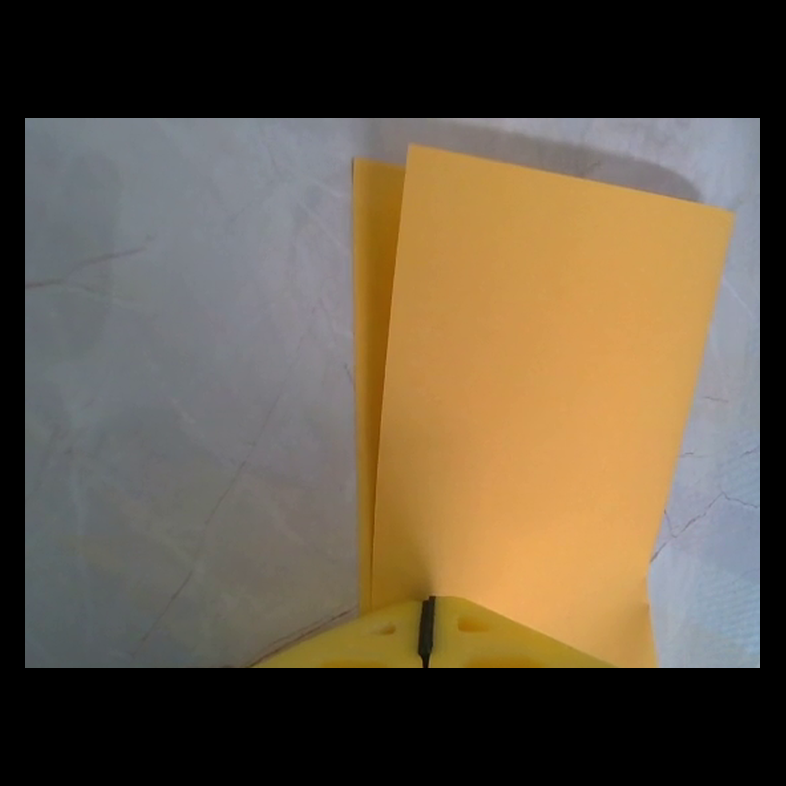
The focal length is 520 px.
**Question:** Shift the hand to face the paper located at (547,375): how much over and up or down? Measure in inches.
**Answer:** 0.9 right, 1.6 up

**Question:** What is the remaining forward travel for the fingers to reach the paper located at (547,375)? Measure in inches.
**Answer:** 0.9

